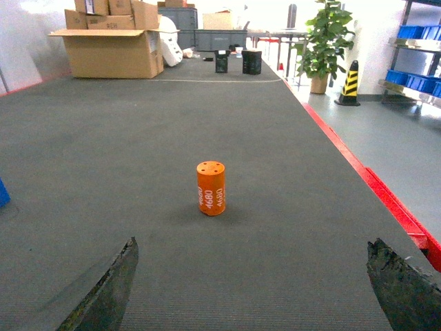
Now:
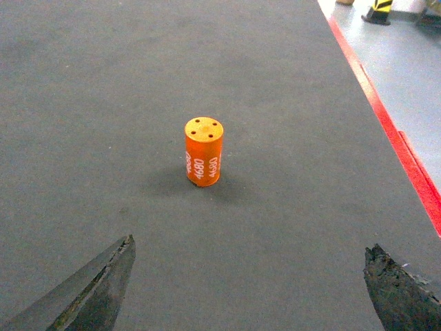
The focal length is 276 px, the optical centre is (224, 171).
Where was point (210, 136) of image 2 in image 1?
[215, 171]
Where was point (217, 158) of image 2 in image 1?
[222, 189]
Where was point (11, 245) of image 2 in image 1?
[67, 264]
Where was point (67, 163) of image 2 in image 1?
[104, 209]
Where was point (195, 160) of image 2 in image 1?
[205, 191]
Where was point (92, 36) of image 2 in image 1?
[115, 127]
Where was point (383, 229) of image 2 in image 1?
[360, 232]
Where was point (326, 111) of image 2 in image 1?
[306, 159]
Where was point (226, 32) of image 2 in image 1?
[220, 116]
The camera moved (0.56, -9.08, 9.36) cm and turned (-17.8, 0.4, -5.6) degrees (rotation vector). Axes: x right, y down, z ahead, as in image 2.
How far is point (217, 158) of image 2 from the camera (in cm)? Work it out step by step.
Match in image 1: (222, 189)
Lens distortion: small
With the camera's turn undone = (222, 189) rotated by (17.8, -0.4, 5.6) degrees = (222, 102)
Disparity in y = 102 - 158 = -56 px
Pixels from centre = 102 - 171 = -69 px
Depth = (focal length × move down - pixels from centre × move ahead) / disparity = (276 × (-9.08) - (-69) × 9.36) / (-56) = (-2506.08 - (-645.84)) / (-56) = -1860.24 / (-56) = 33.2 cm
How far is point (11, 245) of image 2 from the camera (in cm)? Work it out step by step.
Match in image 1: (67, 264)
Lens distortion: small
With the camera's turn undone = (67, 264) rotated by (17.8, -0.4, 5.6) degrees = (68, 160)
Disparity in y = 160 - 245 = -85 px
Pixels from centre = 160 - 171 = -11 px
Depth = (focal length × move down - pixels from centre × move ahead) / disparity = (276 × (-9.08) - (-11) × 9.36) / (-85) = (-2506.08 - (-102.96)) / (-85) = -2403.12 / (-85) = 28.3 cm
